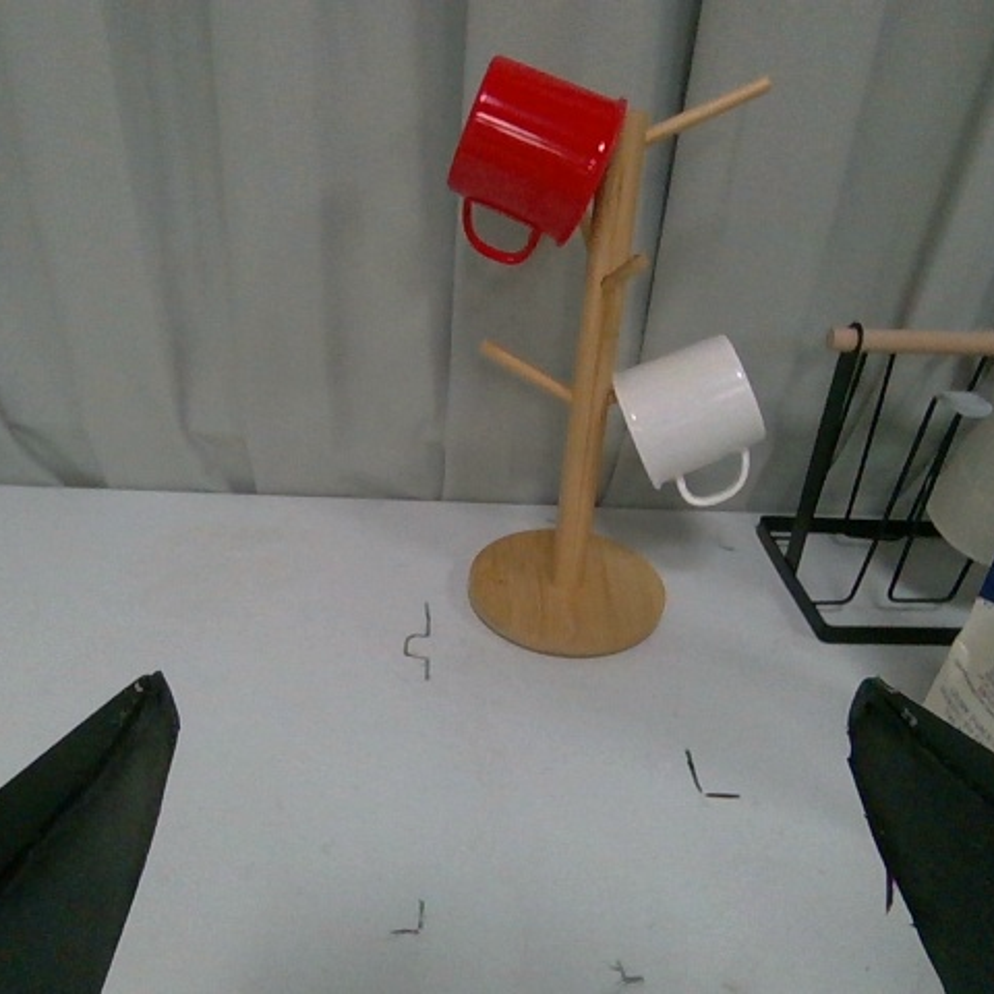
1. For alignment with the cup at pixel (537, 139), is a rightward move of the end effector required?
yep
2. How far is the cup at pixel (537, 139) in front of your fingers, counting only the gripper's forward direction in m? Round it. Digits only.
0.33
